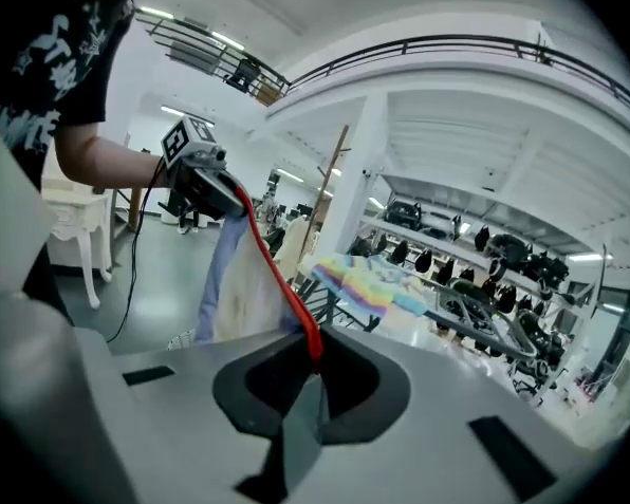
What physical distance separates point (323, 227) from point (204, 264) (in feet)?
5.64

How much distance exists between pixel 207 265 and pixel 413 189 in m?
2.60

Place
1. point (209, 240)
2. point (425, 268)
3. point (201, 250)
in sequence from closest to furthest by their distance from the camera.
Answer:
point (425, 268) < point (201, 250) < point (209, 240)

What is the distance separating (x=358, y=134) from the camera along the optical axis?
1227mm

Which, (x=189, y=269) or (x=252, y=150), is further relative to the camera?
(x=252, y=150)

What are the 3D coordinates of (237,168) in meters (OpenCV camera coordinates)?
(-2.084, -2.202, 3.727)

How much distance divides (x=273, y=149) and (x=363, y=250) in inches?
177.05

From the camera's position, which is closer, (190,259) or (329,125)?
(190,259)

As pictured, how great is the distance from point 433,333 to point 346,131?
205.7 cm

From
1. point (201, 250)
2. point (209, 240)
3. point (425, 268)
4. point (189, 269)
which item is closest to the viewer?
point (425, 268)

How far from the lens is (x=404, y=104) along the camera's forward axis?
1170mm

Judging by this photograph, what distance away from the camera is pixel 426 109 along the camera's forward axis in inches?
47.50

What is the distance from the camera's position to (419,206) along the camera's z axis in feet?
5.00

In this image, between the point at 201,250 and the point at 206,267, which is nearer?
the point at 206,267

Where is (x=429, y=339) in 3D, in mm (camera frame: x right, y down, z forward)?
(1080, 849, 1227)

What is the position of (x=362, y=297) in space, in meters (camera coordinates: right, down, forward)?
(0.127, 0.124, 0.418)

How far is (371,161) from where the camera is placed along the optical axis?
123.5 cm

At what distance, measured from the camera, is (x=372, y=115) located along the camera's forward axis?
3.715 feet

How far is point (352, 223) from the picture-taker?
1364mm

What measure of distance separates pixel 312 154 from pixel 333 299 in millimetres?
3886

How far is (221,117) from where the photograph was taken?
2.69 m

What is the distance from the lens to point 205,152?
0.689 ft

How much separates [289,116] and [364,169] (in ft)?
6.19
